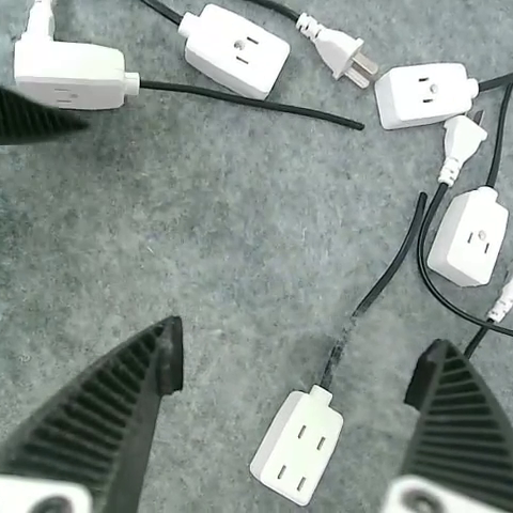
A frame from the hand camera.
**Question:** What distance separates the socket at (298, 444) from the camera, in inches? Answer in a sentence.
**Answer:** Measured from the camera, the socket at (298, 444) is 9.6 inches away.

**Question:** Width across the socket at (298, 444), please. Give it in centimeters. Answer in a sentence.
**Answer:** The socket at (298, 444) is approximately 3.4 centimeters in width.

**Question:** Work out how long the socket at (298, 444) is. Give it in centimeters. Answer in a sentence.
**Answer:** Measured end to end, the socket at (298, 444) is approximately 5.7 centimeters.

